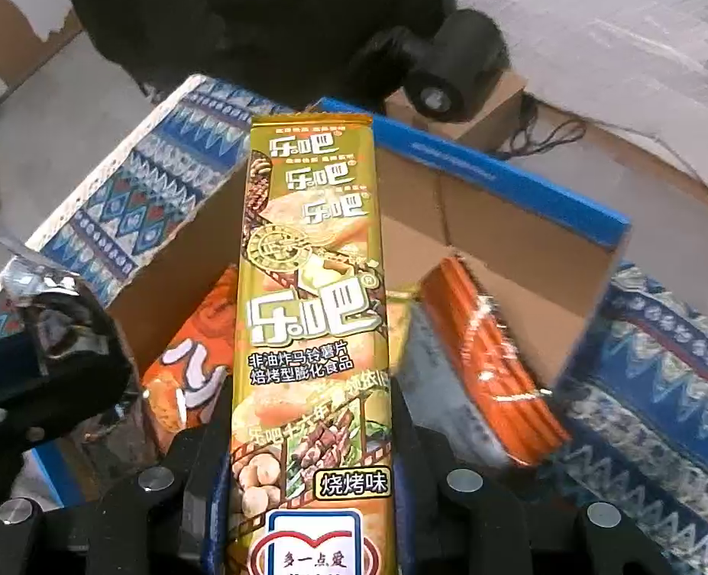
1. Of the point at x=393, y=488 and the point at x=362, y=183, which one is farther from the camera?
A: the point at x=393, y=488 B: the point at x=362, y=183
B
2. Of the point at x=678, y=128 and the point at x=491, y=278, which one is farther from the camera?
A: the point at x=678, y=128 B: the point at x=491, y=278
A
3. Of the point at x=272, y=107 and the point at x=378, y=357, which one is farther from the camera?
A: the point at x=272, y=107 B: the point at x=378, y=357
A
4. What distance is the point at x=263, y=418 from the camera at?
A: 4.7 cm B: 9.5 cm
B
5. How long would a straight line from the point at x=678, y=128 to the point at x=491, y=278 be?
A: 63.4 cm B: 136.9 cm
A
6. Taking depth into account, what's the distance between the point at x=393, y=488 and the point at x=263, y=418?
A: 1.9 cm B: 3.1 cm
B
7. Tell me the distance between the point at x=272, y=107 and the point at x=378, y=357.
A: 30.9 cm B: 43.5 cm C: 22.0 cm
B
